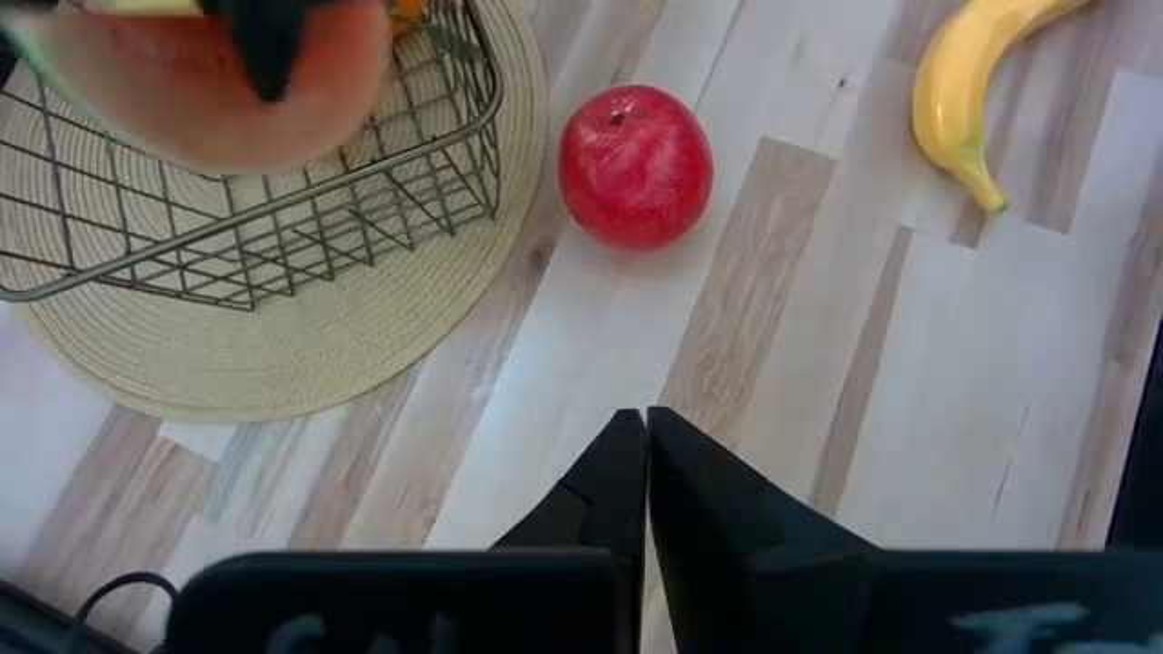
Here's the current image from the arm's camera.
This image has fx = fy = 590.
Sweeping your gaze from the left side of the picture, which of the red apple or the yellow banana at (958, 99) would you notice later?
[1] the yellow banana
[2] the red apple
1
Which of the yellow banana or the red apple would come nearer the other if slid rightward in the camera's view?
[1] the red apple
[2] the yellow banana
1
